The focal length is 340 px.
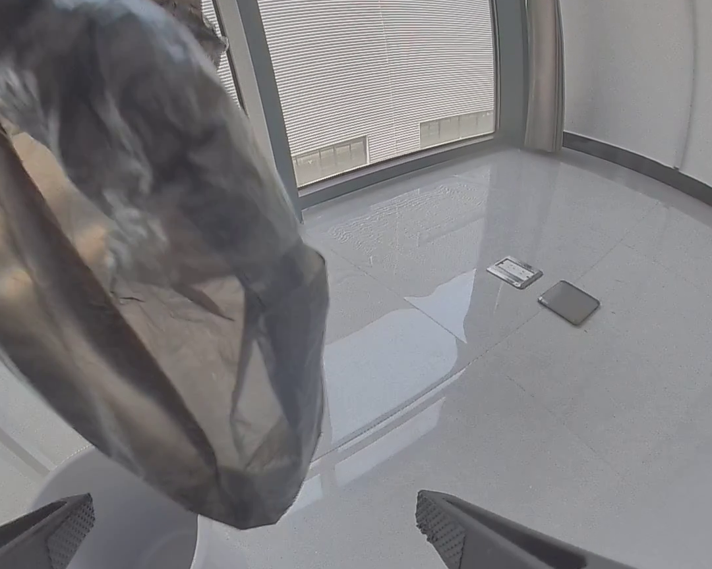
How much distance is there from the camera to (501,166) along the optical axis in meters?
1.65

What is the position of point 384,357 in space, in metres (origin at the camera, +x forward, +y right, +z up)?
(0.700, 0.060, -0.146)

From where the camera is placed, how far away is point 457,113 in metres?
1.73

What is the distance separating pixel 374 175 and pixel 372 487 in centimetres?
126.7

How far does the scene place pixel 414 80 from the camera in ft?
4.90

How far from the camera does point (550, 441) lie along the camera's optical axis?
52.9cm

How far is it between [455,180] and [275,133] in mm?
801

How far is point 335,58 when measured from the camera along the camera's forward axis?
123.5 cm

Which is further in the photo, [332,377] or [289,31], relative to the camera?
[289,31]

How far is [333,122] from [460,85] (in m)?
0.79

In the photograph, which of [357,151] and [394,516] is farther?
[357,151]

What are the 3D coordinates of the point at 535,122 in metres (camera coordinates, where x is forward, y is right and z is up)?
(1.764, 1.002, 0.869)

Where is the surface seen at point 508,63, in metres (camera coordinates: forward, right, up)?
(1.712, 0.884, 1.182)

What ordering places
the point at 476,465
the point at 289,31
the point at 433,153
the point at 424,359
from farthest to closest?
the point at 433,153 > the point at 289,31 > the point at 424,359 > the point at 476,465

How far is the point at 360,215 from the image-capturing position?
1261 mm

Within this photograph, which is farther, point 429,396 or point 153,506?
point 429,396

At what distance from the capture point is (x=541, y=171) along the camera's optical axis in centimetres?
158.7

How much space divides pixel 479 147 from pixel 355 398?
5.506ft

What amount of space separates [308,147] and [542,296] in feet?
3.19

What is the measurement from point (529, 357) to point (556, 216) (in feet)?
2.44

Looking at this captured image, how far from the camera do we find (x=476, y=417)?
577 millimetres

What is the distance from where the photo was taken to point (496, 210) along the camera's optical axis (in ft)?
4.06

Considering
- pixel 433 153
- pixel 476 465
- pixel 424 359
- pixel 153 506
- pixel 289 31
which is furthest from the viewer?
pixel 433 153
